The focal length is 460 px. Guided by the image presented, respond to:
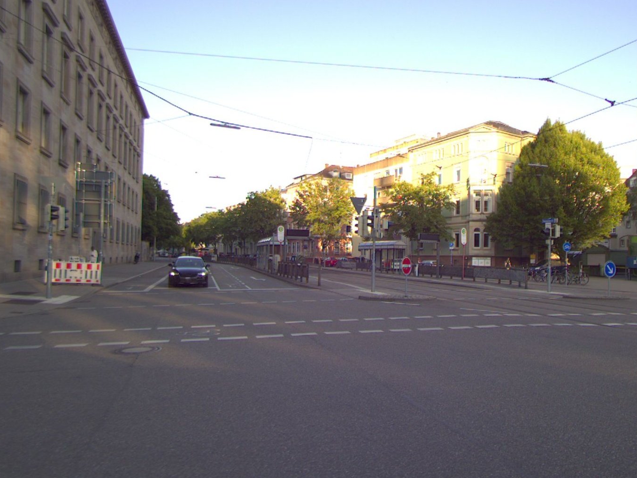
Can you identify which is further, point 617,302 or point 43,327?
point 617,302

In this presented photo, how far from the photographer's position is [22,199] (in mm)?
23335

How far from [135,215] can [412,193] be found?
3645 centimetres

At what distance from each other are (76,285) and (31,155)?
881 cm

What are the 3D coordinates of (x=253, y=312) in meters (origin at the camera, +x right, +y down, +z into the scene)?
(-1.65, 1.84, 12.05)

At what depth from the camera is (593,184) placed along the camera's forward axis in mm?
41720

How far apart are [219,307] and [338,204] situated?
6082 cm

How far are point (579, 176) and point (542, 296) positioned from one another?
31.5 meters

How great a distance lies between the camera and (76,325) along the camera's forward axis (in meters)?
10.1

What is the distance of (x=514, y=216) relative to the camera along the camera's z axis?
44.0 m

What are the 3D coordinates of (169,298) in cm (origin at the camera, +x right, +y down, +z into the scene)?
(-486, 189, 1558)

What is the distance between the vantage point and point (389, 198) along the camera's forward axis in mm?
65696

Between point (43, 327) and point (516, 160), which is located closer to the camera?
point (43, 327)

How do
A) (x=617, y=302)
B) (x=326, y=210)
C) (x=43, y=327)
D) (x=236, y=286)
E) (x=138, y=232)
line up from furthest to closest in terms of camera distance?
(x=326, y=210)
(x=138, y=232)
(x=236, y=286)
(x=617, y=302)
(x=43, y=327)

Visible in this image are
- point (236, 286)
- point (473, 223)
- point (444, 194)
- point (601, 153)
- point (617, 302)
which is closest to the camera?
point (617, 302)

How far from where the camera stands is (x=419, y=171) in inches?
2093

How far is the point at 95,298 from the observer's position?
1603cm

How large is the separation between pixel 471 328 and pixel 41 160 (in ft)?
83.3

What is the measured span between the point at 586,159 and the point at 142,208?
63940 mm

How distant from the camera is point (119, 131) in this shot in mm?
50188

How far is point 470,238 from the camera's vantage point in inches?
2044

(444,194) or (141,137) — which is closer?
(444,194)

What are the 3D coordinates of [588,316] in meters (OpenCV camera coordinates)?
(6.95, 1.92, 11.33)
